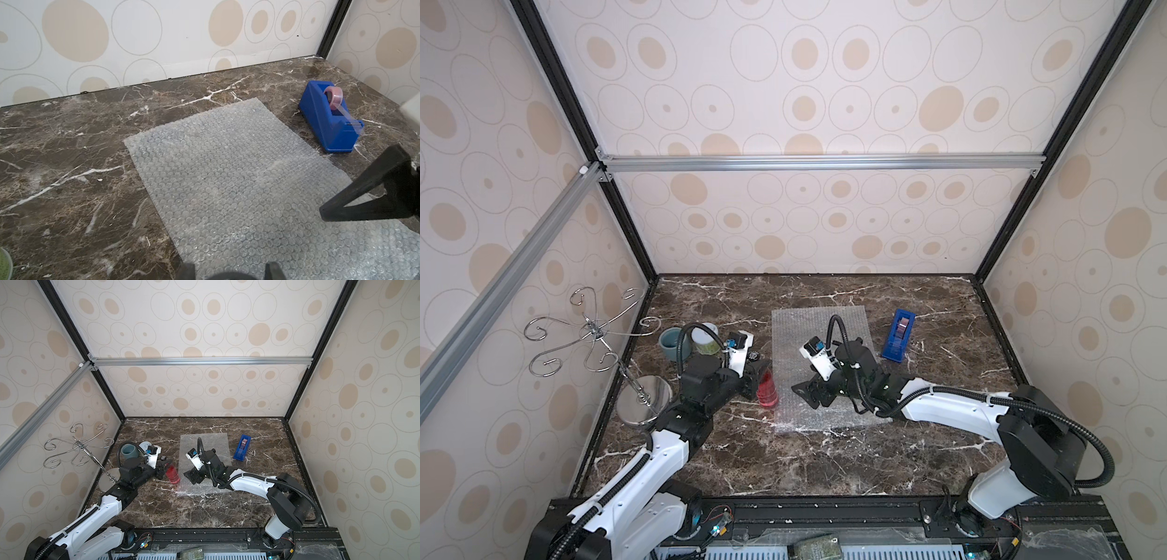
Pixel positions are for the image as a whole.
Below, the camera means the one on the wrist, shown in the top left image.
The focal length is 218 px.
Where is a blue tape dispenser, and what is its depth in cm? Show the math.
Location: (330, 122)
Edges: (308, 82), (352, 150)
Span in the image = sqrt((352 - 308)^2 + (150 - 82)^2) = 81 px
Real span ≈ 16.2 cm
Distance from the camera = focal length * real span / span in the image = 218 * 16.2 / 81 = 43.6 cm
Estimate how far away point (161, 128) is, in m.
0.379
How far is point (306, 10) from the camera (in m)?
0.681
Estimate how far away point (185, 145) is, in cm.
37.2
